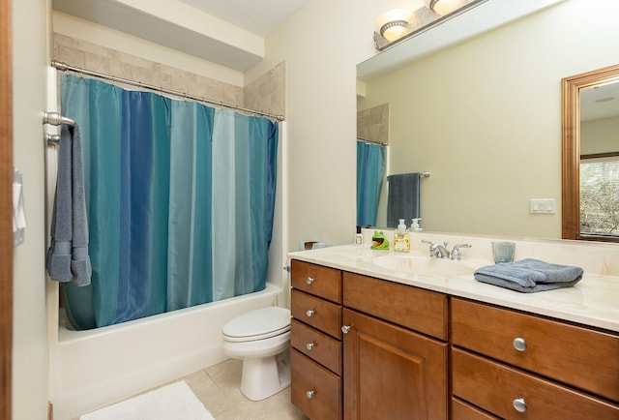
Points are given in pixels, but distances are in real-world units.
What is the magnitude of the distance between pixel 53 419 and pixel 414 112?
2519 mm

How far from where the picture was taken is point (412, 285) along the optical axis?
1015 millimetres

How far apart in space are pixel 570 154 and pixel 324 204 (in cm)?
136

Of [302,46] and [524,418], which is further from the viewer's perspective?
[302,46]

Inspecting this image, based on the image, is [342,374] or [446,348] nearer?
[446,348]

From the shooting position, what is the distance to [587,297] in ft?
2.70

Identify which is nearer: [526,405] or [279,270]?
[526,405]

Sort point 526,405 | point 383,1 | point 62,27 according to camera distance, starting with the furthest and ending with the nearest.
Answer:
1. point 62,27
2. point 383,1
3. point 526,405

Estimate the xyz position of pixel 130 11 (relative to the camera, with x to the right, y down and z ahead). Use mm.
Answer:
(-1244, -1378, 2047)

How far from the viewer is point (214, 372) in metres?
2.00

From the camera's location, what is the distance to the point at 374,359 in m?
1.12

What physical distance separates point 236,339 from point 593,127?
1858mm

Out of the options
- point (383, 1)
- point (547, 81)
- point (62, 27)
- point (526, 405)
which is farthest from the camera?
point (62, 27)

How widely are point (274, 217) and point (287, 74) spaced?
1197 millimetres

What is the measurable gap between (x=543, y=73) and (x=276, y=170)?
6.05 ft

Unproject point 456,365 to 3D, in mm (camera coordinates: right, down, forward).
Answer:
(448, 471, 896)

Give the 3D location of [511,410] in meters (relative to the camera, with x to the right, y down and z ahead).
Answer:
(0.54, 0.53, 0.78)

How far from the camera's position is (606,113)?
1.06 metres

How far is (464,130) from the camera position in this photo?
56.7 inches

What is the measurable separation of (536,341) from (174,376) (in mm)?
2011

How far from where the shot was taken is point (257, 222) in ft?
8.00

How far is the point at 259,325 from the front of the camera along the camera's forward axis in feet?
5.65

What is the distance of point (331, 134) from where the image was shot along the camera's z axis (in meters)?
2.08
